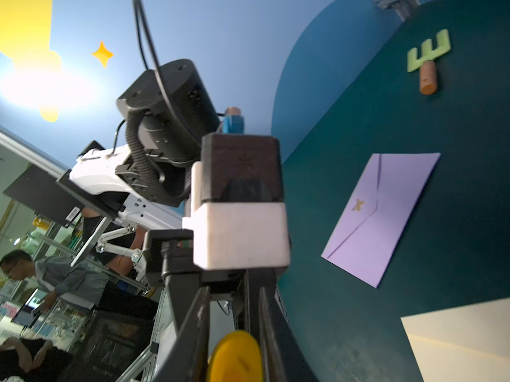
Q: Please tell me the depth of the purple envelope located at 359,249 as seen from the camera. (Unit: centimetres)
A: 35.8 cm.
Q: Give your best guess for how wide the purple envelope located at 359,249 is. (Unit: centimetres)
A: 10.6 cm.
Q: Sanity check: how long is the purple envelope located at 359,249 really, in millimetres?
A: 221 mm.
